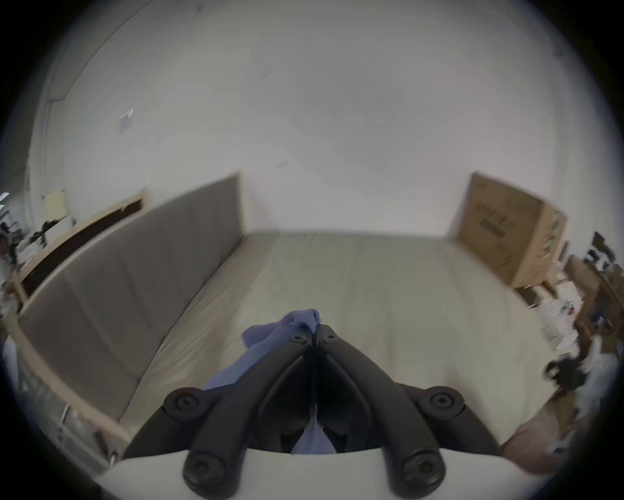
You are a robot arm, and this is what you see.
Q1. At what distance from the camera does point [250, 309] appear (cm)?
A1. Approximately 59.4cm

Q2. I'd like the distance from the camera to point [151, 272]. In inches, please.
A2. Approximately 15.7in

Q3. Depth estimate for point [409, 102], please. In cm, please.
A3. Approximately 73.0cm

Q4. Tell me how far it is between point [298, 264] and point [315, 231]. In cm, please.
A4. Approximately 35.8cm

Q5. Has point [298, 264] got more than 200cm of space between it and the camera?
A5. No

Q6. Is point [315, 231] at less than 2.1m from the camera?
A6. Yes

